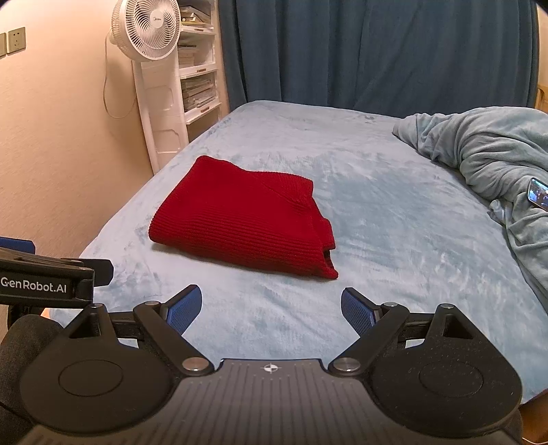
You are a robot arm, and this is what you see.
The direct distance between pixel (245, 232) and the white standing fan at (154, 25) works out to 87 centimeters.
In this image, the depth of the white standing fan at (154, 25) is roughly 64 centimeters.
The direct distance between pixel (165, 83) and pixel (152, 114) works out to 18 centimeters.
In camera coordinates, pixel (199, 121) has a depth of 130 centimeters.
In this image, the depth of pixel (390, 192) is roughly 64 centimeters.
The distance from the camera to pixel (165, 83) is 97 centimeters.
